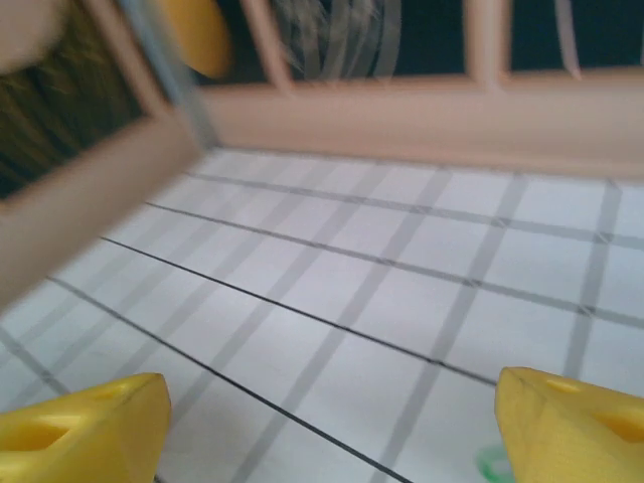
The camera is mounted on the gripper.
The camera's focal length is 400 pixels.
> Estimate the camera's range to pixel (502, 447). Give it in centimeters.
Roughly 29 centimeters.
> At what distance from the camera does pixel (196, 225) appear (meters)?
Roughly 0.64 meters.
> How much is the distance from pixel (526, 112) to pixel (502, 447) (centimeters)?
Roughly 40 centimeters.
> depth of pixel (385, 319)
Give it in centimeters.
Roughly 40 centimeters.
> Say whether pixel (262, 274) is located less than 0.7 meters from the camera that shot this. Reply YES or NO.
YES.
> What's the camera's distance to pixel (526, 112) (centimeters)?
Roughly 50 centimeters.
